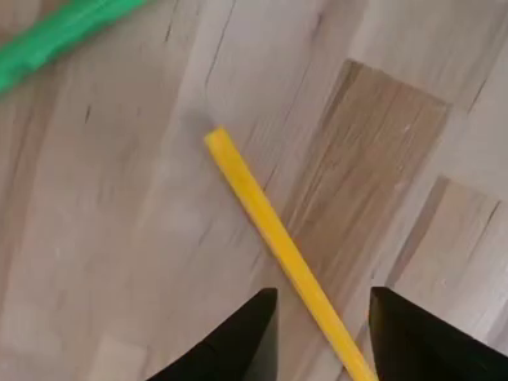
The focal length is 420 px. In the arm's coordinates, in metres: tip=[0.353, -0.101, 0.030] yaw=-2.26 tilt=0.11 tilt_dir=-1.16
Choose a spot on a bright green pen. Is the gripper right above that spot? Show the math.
Bright green pen: pixel (50, 51)
Where the gripper would land: (313, 257)
Offset right in the image ≈ -0.078 m
Offset up in the image ≈ 0.067 m
Image right, in the arm's axes = (cos(yaw), sin(yaw)) = (cos(-2.26), sin(-2.26)) = (-0.636, -0.772)
Image up, in the arm's axes = (-sin(yaw), cos(yaw)) = (0.772, -0.636)
Move = offset right * image right + offset up * image up = -0.078 * (-0.636, -0.772) + 0.067 * (0.772, -0.636) = (0.101, 0.018) m
Goal = tip + move = (0.353, -0.101) + (0.101, 0.018) = (0.454, -0.083) m
Distance to move = sqrt(0.101^2 + 0.018^2) = 0.103 m
Lined up (within 0.02 m)? 0.103 >= 0.02, so no
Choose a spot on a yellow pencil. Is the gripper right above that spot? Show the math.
Yellow pencil: pixel (301, 277)
Where the gripper would land: (313, 257)
Offset right in the image ≈ -0.005 m
Offset up in the image ≈ -0.005 m
Image right, in the arm's axes = (cos(yaw), sin(yaw)) = (cos(-2.26), sin(-2.26)) = (-0.636, -0.772)
Image up, in the arm's axes = (-sin(yaw), cos(yaw)) = (0.772, -0.636)
Move = offset right * image right + offset up * image up = -0.005 * (-0.636, -0.772) + (-0.005) * (0.772, -0.636) = (-0.001, 0.007) m
Goal = tip + move = (0.353, -0.101) + (-0.001, 0.007) = (0.352, -0.094) m
Distance to move = sqrt((-0.001)^2 + 0.007^2) = 0.007 m
Lined up (within 0.02 m)? 0.007 < 0.02, so yes
